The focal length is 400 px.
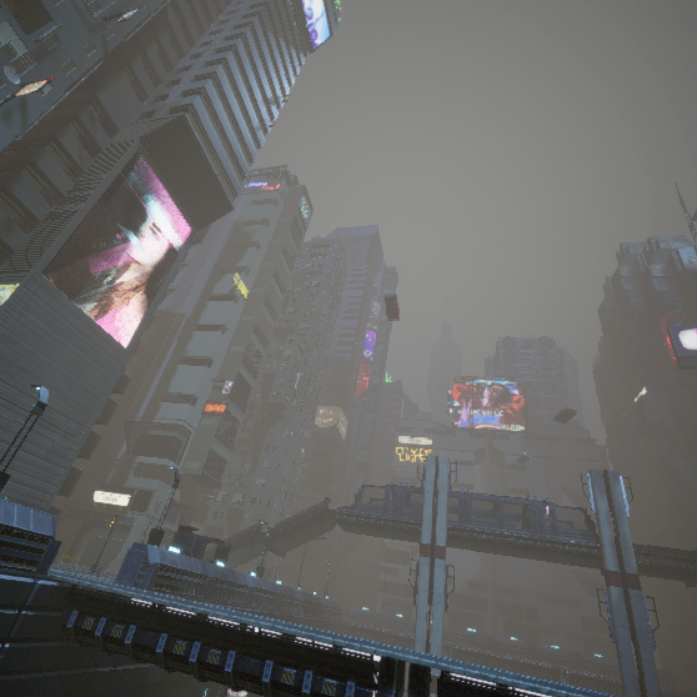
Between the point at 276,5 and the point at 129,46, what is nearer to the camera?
the point at 129,46

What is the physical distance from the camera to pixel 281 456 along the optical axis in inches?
2633

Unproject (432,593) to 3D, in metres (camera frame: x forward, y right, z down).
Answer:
(32.48, 6.92, 20.44)

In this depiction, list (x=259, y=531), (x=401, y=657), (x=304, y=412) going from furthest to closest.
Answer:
(x=304, y=412), (x=259, y=531), (x=401, y=657)

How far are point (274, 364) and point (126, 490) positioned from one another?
34.3 m

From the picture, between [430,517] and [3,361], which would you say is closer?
[3,361]

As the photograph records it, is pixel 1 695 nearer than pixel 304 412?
Yes

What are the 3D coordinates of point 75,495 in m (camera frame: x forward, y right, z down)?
(47.40, -33.51, 18.08)

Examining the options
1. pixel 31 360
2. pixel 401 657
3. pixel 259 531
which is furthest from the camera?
pixel 259 531

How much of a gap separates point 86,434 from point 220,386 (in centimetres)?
2851

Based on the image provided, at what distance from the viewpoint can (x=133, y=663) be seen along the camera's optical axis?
1797 cm

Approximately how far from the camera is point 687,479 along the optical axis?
70.1 m

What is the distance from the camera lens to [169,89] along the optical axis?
38284mm

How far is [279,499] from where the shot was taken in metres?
64.8

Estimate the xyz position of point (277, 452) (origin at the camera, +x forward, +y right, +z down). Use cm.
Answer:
(6744, -1224, 1803)

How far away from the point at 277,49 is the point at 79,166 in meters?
33.1

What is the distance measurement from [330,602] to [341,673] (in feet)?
141

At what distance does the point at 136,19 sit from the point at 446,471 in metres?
48.1

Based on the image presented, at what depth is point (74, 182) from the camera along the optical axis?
3084 cm

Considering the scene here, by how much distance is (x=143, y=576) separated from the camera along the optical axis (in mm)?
19577

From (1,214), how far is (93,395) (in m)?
12.9

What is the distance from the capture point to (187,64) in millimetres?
41463

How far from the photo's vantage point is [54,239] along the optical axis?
26105 millimetres
